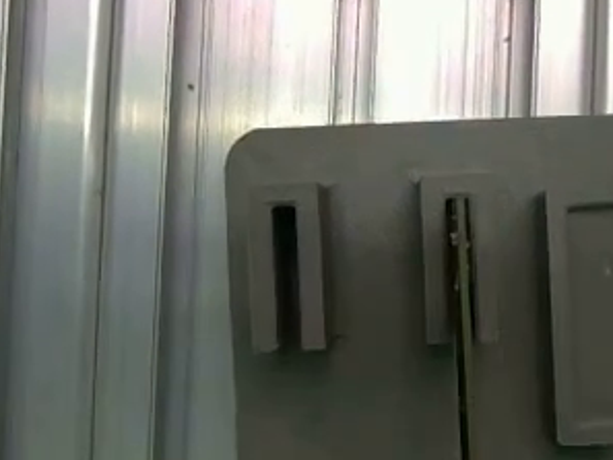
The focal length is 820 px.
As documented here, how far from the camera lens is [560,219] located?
7.07 inches

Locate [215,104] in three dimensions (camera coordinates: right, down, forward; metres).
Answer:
(-0.022, -0.031, 0.206)

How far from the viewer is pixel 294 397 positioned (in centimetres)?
19.4

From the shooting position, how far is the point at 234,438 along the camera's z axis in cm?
20.3

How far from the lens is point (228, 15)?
205 mm

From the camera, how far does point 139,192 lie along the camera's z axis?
20.7 cm

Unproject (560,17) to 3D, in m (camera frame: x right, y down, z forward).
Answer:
(0.063, -0.053, 0.196)

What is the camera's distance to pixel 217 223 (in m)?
0.20

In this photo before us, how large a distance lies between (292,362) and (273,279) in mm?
22

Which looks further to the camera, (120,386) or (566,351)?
(120,386)

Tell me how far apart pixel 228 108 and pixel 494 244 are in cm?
7.3

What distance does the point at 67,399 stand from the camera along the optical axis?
8.22 inches

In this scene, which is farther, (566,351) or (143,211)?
(143,211)

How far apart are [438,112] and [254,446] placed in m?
0.09

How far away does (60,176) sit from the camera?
0.21m

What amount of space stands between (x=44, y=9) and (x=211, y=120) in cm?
5.0

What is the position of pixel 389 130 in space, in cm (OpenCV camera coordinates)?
(2.0, -2.3, 19.2)

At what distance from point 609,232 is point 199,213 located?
98mm

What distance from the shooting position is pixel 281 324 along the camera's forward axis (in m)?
0.19

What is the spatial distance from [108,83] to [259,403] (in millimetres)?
87
